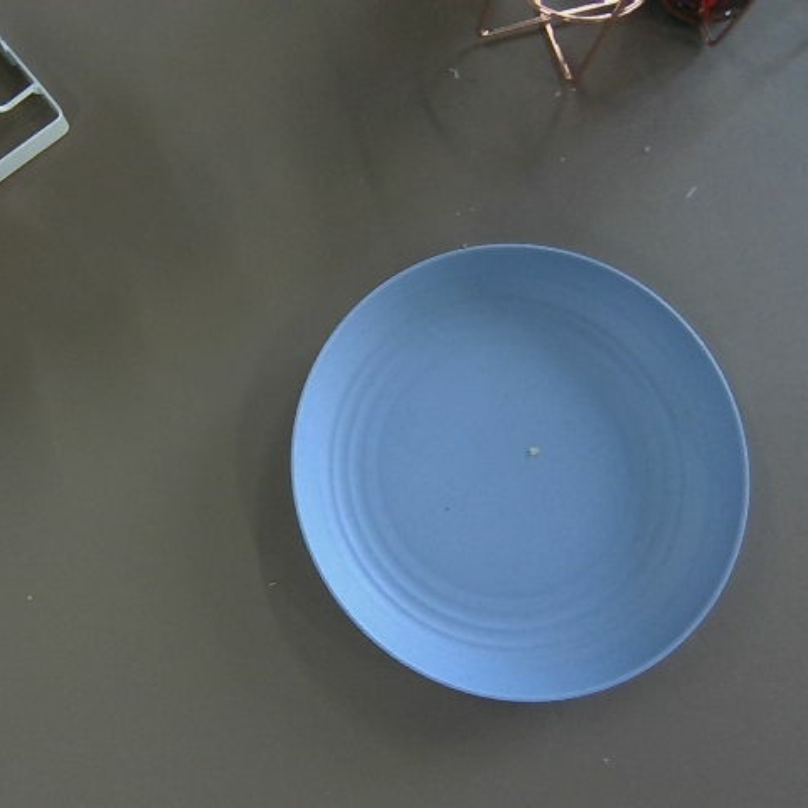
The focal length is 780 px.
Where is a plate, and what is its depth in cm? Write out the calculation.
Pixel: (519, 470)
Edge pixels: (292, 473), (749, 473)
Apparent size = 749 - 292 = 457 px
Physical size ≈ 22.6 cm
Depth = focal length · physical size / apparent size = 780 · 22.6 / 457 = 38.6 cm
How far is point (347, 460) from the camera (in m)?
0.405
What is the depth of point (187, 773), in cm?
38.3
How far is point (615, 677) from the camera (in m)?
0.368
